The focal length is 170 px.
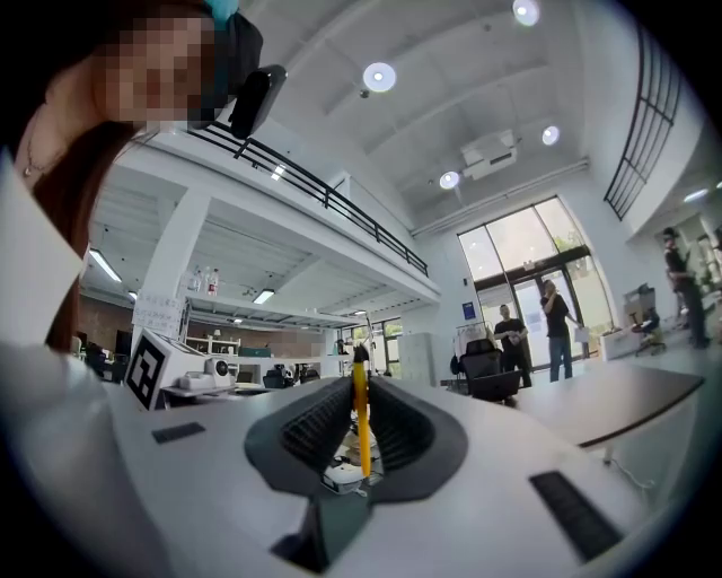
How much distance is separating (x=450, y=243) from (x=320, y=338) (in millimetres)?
6331

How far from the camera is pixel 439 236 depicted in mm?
5383

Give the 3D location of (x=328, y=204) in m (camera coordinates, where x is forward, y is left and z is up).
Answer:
(2.419, 0.521, 1.266)

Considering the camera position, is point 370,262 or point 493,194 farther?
point 493,194

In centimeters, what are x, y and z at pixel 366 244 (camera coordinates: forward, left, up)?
(257.0, -4.6, 67.0)

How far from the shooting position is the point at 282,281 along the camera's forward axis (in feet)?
9.794

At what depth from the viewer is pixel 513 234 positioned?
4.001 meters

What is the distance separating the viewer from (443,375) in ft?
13.827

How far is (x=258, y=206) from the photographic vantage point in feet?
4.814

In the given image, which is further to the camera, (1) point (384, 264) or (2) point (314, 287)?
(2) point (314, 287)

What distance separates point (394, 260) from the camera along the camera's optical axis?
308.1 cm

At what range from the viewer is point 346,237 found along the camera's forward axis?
2.381 m

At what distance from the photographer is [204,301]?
102.6 cm

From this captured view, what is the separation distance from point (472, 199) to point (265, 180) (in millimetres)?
5747

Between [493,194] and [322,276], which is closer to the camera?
[322,276]

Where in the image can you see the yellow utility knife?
[361,435]

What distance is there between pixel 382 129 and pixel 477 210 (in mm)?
3620

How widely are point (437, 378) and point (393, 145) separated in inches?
260.05
